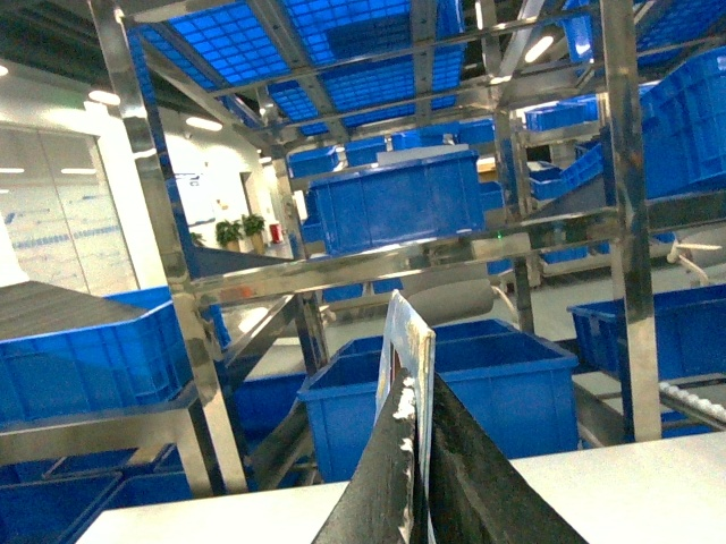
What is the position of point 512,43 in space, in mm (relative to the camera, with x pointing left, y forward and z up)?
(-306, 1035, 542)

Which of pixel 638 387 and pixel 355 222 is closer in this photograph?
pixel 638 387

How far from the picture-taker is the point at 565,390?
758 mm

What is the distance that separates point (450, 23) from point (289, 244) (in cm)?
74.1

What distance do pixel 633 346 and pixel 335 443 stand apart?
0.507 metres

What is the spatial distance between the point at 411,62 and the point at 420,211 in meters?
0.319

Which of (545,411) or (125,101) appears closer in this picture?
(125,101)

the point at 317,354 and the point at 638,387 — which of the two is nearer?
the point at 638,387

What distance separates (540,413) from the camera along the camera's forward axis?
76.5cm

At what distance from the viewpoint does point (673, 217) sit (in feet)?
2.002

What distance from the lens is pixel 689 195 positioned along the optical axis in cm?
60.7

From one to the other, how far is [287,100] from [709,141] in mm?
847

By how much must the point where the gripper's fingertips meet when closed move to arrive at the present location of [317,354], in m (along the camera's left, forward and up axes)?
(0.203, 1.399, -0.214)

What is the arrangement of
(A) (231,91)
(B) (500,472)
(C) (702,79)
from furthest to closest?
(A) (231,91) > (C) (702,79) > (B) (500,472)

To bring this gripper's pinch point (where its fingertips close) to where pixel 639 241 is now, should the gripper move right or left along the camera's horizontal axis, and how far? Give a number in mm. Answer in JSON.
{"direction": "right", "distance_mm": 346}

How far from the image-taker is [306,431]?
1.152m

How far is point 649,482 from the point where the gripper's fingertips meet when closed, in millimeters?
662

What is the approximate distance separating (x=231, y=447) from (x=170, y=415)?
0.373ft

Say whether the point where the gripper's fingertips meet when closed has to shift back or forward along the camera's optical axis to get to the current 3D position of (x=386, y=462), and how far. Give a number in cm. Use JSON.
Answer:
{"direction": "back", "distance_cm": 3.0}

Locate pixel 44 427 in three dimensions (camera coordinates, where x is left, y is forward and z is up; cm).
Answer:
(56.3, 77.0, -24.8)

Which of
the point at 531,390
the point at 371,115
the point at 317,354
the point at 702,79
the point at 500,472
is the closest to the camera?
the point at 500,472

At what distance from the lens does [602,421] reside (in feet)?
2.799

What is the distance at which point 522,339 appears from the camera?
104.3cm

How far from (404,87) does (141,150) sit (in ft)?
2.149

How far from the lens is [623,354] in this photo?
0.680m

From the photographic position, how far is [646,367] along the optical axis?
2.178 ft

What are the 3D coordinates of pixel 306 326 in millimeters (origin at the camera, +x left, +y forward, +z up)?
(224, 1474, -145)
